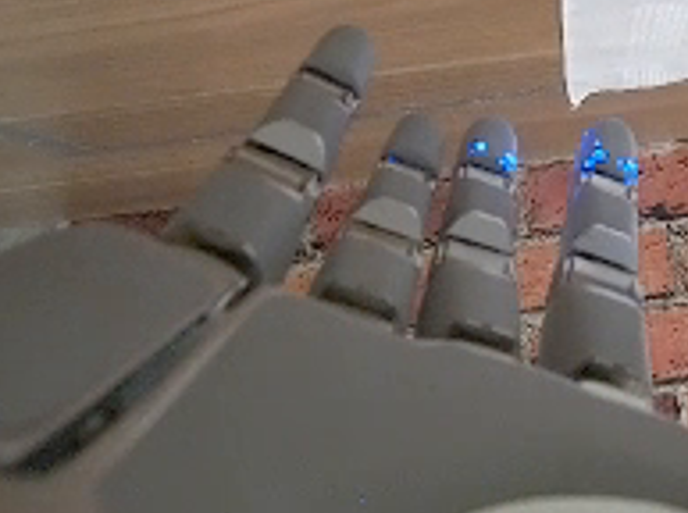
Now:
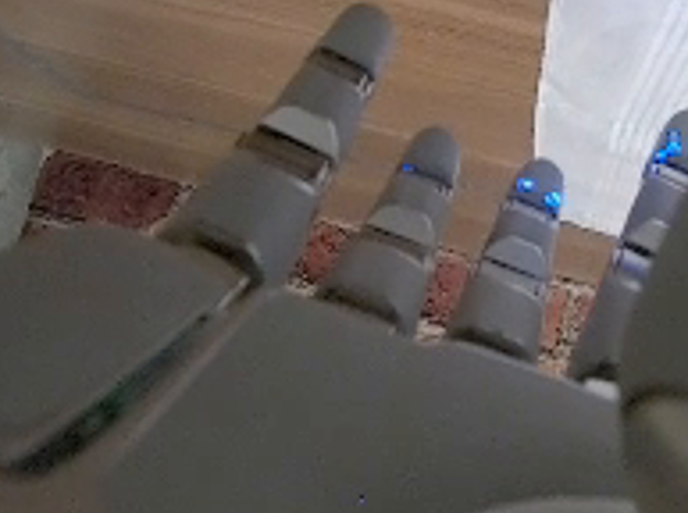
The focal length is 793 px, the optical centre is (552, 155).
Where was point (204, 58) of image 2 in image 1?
[204, 66]
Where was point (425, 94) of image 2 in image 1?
[435, 12]
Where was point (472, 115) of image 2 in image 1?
[491, 16]
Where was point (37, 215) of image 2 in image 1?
hidden
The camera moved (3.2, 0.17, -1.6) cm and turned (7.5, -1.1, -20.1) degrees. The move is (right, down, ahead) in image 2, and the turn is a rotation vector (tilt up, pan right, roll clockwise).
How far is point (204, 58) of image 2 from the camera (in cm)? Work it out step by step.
Same point in image 1: (204, 66)
Lens distortion: small, but non-square pixels can throw off triangulation
Estimated depth ≈ 39.9 cm
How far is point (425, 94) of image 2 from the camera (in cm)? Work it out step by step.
Same point in image 1: (435, 12)
Lens distortion: small, but non-square pixels can throw off triangulation
Estimated depth ≈ 37.3 cm
